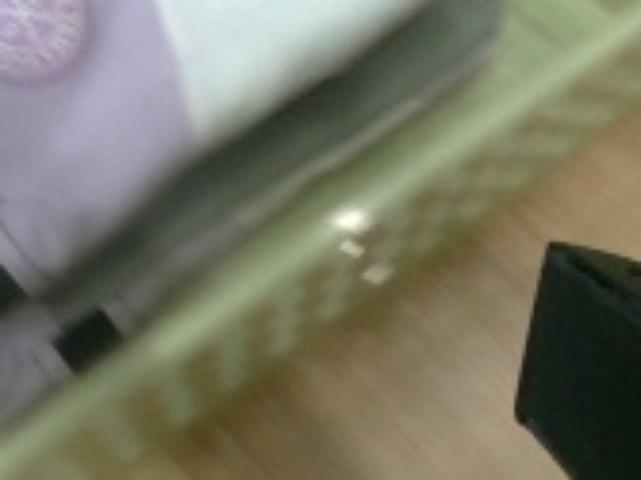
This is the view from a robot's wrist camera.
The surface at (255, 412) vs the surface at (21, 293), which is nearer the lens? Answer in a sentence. It's the surface at (21, 293).
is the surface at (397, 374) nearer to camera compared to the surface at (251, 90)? Nope
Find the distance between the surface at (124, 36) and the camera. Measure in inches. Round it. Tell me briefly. Looks like 7 inches.
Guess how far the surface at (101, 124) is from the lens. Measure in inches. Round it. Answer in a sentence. The surface at (101, 124) sits about 7 inches away.
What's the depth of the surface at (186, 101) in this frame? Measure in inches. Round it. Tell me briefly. Roughly 7 inches from the viewpoint.
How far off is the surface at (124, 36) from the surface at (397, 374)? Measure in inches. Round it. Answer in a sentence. The distance is about 4 inches.
